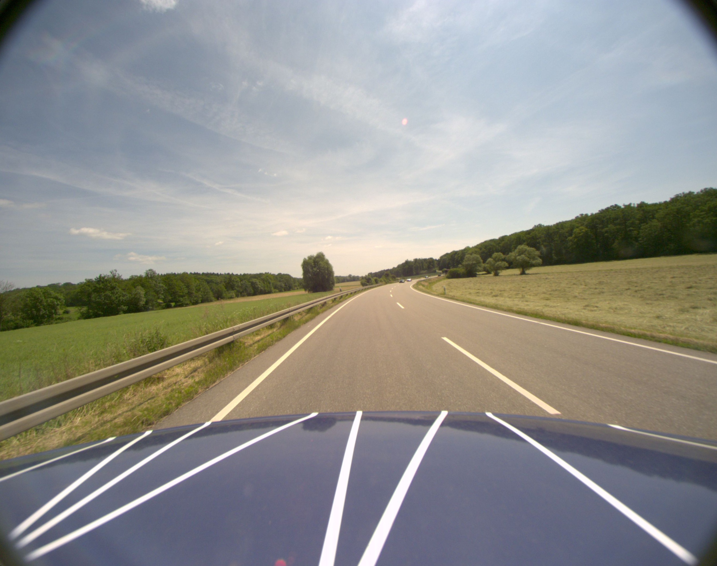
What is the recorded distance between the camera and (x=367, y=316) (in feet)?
40.1

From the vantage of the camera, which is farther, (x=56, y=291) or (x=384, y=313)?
(x=56, y=291)

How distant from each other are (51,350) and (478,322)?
20.3 m

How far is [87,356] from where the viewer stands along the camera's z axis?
10488 mm

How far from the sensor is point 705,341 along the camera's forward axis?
26.9ft

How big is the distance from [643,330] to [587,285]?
28553 mm

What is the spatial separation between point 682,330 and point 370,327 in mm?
11618

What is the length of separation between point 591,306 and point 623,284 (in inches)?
853

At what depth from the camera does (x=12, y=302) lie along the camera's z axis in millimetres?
64680

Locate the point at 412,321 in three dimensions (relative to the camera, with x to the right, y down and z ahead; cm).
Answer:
(220, 148, 1061)

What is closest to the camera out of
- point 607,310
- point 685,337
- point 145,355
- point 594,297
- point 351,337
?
point 145,355

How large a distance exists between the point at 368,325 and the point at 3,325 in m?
102

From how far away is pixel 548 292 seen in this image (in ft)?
97.1

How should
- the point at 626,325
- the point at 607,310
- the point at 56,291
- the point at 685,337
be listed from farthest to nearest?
the point at 56,291 > the point at 607,310 > the point at 626,325 > the point at 685,337

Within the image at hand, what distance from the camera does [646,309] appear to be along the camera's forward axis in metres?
14.3

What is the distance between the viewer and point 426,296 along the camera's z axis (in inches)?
1016

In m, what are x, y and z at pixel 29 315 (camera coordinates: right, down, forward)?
(-83.93, 7.54, 63.99)

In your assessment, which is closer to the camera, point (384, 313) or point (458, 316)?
point (458, 316)

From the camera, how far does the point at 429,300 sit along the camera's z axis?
20.6 meters

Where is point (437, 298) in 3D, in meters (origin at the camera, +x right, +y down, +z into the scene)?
(7.18, 1.13, 23.41)

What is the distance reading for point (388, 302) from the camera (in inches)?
801

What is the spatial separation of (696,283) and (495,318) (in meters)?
31.0

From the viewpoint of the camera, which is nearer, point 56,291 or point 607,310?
point 607,310
